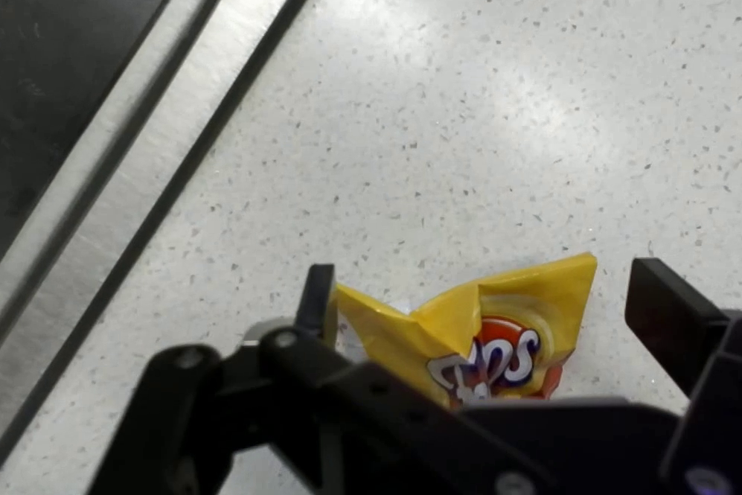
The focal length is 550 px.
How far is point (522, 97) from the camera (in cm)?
24.8
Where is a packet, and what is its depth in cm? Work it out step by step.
Location: (532, 324)
Edges: (364, 351), (580, 324)
Span in pixels = √((580 - 364)² + (351 - 324)²) = 218 px
Physical span ≈ 8.4 cm
Distance from the camera = focal length × physical span / span in pixels = 550 × 8.4 / 218 = 21.2 cm
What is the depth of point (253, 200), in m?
0.24
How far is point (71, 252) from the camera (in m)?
0.23
